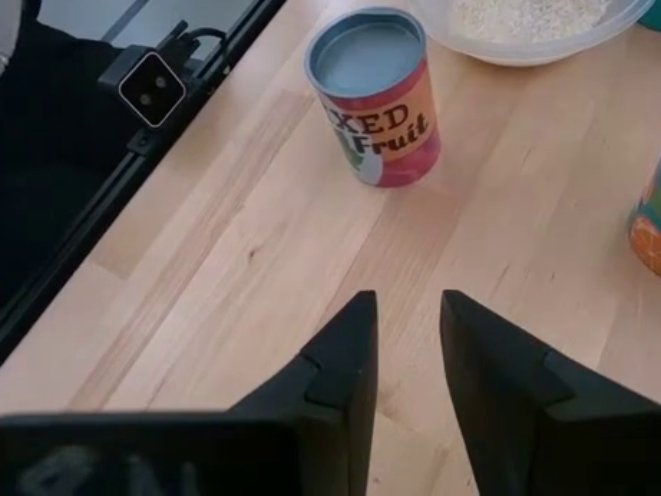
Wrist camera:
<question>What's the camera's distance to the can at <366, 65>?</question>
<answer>24.2 cm.</answer>
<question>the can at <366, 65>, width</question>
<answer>5.8 cm.</answer>
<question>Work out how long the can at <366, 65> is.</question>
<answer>10.1 cm.</answer>
